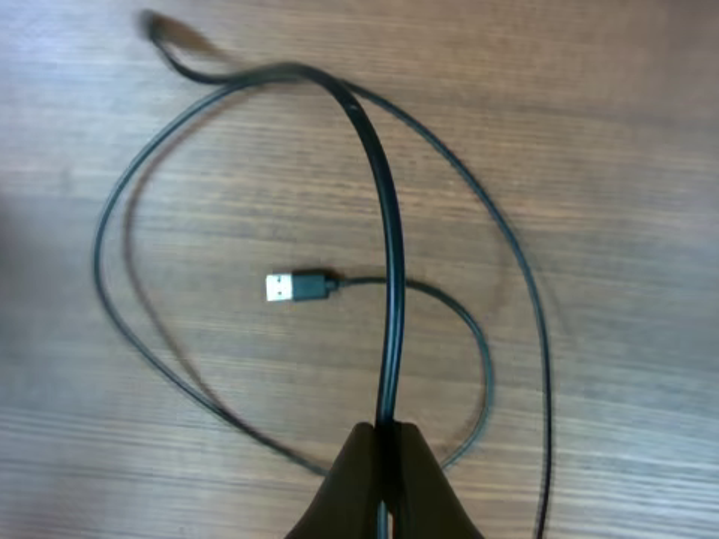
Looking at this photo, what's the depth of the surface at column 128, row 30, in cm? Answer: 22.0 cm
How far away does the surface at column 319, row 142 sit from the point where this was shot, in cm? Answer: 22.4 cm
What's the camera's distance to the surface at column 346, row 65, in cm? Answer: 21.4 cm
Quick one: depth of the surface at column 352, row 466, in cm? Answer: 7.3 cm
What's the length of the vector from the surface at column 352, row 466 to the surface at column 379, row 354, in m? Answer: 0.176 m
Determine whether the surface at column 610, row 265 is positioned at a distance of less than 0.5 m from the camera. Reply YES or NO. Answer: YES
